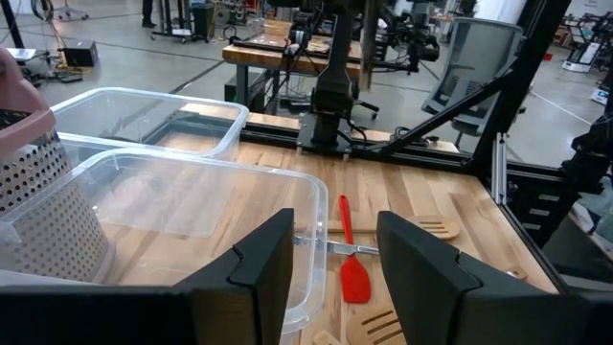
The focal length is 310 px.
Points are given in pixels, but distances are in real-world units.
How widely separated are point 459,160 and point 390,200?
10.54 inches

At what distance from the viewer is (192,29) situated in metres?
4.769

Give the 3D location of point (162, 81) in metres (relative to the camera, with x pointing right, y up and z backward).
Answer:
(-1.564, 0.994, -3.303)

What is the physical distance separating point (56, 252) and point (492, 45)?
251.6 cm

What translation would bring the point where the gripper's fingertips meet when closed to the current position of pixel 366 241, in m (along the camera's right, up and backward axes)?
(0.083, -0.087, -0.387)

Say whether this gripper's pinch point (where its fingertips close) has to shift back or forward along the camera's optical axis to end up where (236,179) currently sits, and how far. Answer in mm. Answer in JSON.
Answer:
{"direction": "forward", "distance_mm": 260}

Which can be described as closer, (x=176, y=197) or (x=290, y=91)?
(x=176, y=197)

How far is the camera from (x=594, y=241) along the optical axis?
2.044m

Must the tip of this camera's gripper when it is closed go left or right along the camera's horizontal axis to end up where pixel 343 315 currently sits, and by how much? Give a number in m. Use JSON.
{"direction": "right", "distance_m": 0.033}

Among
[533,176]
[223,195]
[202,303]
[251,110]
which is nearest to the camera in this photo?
[202,303]

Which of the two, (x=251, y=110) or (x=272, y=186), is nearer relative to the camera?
(x=272, y=186)

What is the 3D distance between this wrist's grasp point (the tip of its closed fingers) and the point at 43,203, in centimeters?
30.0

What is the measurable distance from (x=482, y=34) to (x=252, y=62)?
63.81 inches

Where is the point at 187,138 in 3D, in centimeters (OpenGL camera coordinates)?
(-28.1, 8.4, -71.8)

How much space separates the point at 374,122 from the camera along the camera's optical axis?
314.9 centimetres

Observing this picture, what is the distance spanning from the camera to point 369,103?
3.643 meters

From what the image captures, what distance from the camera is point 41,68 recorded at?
119.90 inches

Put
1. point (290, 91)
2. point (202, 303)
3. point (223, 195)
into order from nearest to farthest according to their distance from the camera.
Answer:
point (202, 303) → point (223, 195) → point (290, 91)

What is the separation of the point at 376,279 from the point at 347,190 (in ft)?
0.721

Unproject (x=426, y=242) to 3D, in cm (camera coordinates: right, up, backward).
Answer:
(3.0, -1.7, -7.9)

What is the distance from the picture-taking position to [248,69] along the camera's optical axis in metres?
1.997

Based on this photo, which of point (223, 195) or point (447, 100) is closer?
point (223, 195)

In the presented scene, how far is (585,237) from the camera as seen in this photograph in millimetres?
2175

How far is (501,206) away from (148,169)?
64.5 centimetres

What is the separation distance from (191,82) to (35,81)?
1393 mm

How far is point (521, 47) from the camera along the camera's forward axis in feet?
1.945

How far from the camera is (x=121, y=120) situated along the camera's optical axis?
1.785 feet
